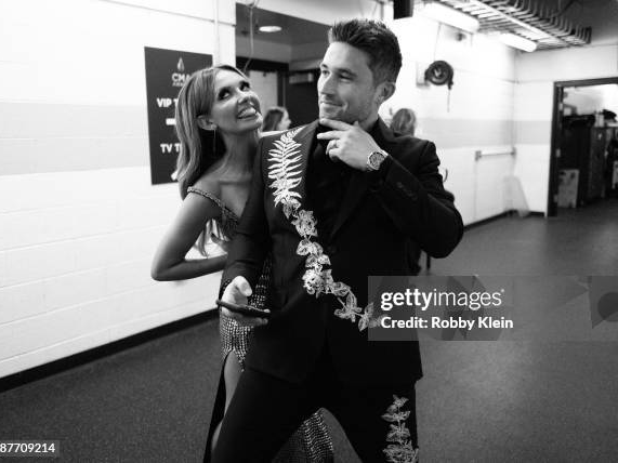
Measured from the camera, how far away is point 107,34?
3329 millimetres

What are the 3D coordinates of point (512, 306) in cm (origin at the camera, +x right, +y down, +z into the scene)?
(174, 64, 456)

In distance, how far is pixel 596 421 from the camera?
267 centimetres

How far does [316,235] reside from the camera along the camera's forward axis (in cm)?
125

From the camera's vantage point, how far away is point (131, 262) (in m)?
3.61

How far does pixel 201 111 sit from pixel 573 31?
7.80m

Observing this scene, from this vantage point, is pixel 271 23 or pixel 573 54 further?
pixel 573 54

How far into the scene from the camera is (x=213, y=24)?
3997mm

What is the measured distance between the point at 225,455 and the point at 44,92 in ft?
8.48

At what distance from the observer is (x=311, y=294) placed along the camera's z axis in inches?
49.1

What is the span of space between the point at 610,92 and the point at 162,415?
14118 mm

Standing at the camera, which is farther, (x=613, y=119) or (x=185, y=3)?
(x=613, y=119)

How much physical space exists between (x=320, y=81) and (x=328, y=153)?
211 millimetres

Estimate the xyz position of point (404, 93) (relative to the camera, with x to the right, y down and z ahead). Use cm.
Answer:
(113, -164, 634)

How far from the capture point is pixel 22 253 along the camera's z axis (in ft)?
9.95

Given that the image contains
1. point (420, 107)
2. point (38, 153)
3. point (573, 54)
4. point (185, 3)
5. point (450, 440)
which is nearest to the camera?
point (450, 440)

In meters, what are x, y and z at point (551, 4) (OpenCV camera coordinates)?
(3.57, -3.34, 7.86)

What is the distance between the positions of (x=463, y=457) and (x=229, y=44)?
327 centimetres

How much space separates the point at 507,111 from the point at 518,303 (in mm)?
5807

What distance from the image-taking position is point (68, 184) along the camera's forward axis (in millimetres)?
3202

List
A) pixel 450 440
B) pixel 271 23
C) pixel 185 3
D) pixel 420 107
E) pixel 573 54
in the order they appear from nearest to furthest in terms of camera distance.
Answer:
pixel 450 440, pixel 185 3, pixel 271 23, pixel 420 107, pixel 573 54

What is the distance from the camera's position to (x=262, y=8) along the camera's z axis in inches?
170

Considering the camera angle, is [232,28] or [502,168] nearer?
[232,28]
